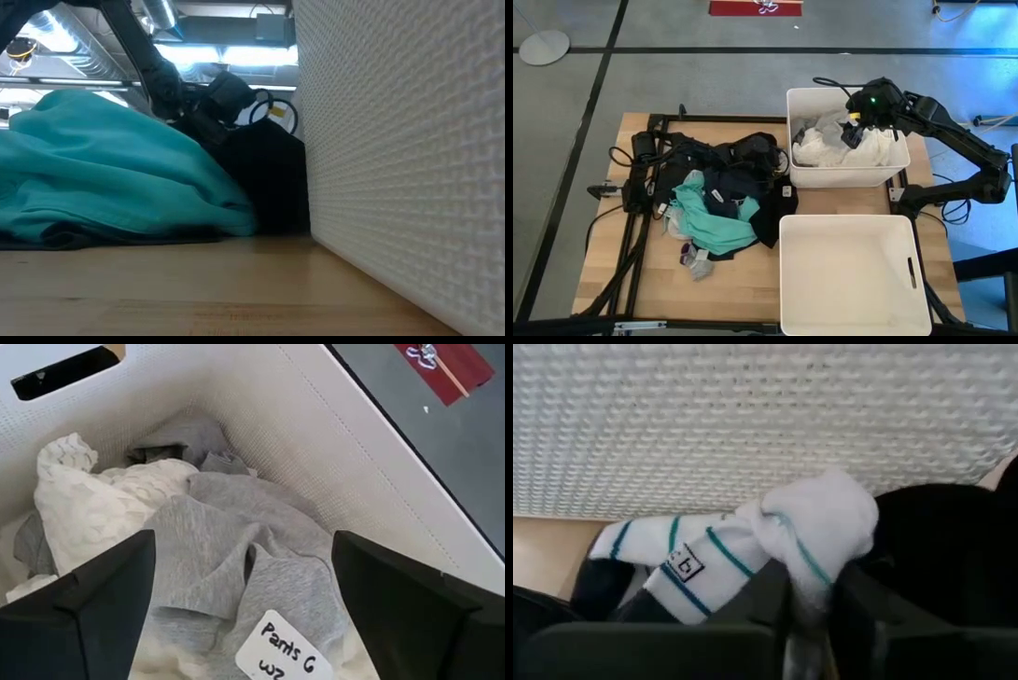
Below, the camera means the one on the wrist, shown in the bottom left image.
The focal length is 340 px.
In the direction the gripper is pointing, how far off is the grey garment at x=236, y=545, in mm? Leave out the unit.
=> 101
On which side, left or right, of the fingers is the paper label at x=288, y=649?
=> right
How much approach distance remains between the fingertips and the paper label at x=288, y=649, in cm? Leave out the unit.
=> 5
